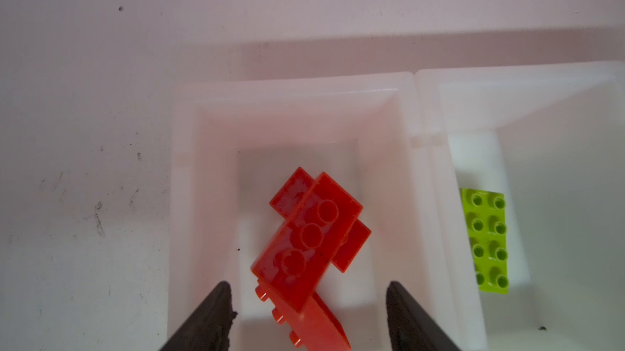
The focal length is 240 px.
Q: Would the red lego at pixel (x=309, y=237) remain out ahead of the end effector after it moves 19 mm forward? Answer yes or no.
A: yes
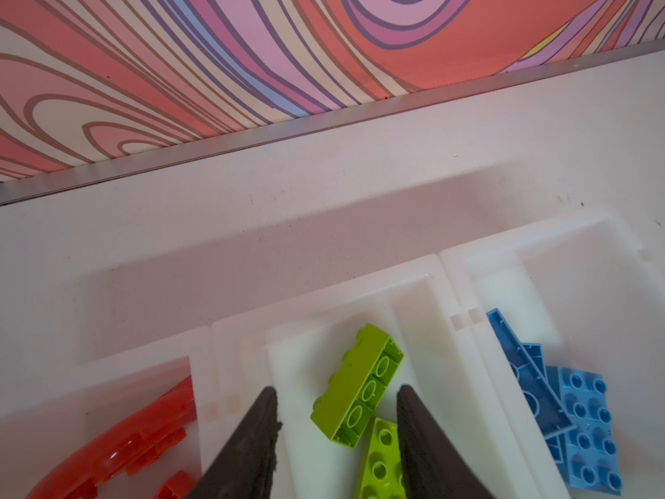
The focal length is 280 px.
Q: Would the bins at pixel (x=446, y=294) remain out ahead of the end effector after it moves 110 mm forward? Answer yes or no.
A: no
